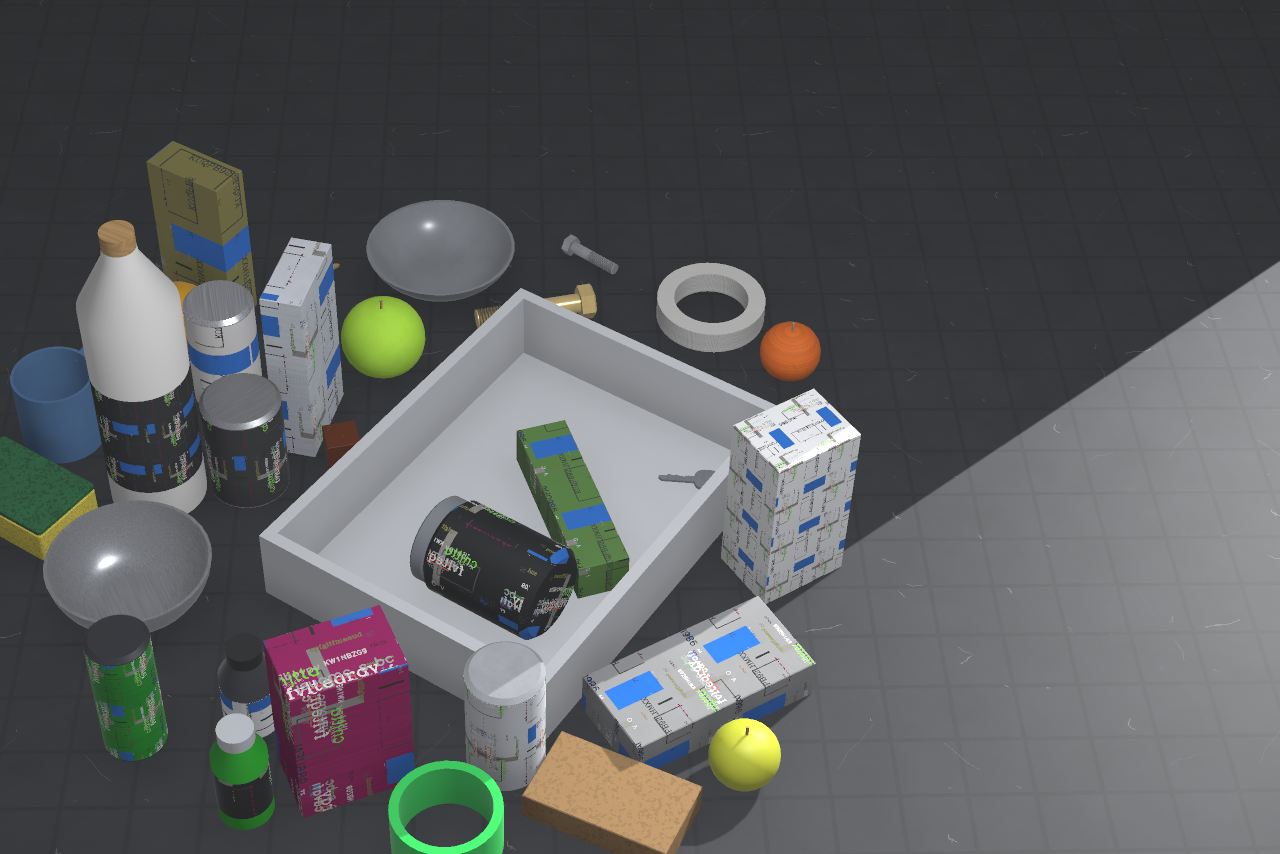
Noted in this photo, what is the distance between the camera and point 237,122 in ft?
8.077

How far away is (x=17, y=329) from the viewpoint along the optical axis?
7.244 feet

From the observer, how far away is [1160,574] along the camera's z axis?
2.029 meters

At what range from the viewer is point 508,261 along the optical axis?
2252mm

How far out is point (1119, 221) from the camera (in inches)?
94.25

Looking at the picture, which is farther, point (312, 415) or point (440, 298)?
point (440, 298)

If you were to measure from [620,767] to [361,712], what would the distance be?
0.224 metres

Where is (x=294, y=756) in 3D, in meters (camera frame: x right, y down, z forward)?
(-0.275, 0.262, 1.751)

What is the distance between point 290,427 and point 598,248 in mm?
428

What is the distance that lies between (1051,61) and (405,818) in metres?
1.295

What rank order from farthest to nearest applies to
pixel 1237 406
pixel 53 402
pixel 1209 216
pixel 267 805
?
pixel 1209 216 → pixel 1237 406 → pixel 53 402 → pixel 267 805

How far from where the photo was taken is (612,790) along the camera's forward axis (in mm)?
1799

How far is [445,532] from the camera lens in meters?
1.916

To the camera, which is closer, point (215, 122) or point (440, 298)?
point (440, 298)

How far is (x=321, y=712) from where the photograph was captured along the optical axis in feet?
5.646

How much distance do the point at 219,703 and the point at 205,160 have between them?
21.93 inches

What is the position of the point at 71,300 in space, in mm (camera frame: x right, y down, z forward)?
(-579, -129, 2242)
